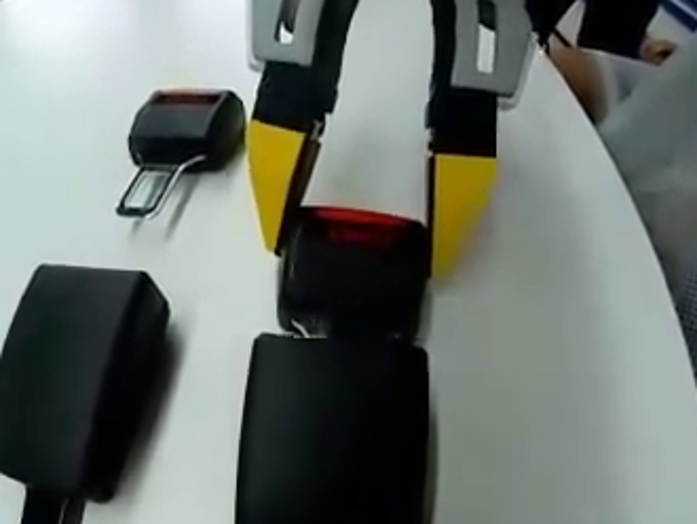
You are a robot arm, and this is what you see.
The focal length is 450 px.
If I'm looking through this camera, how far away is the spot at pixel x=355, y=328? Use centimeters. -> Looks like 15.1cm.
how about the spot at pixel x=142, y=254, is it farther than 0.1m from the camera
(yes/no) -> yes
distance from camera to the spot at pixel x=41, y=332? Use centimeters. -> It's about 12.0cm away.
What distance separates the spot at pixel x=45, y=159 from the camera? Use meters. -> Roughly 0.219m.
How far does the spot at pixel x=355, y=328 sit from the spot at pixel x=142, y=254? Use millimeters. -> About 98mm apart.
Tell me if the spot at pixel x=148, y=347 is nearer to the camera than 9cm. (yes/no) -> no
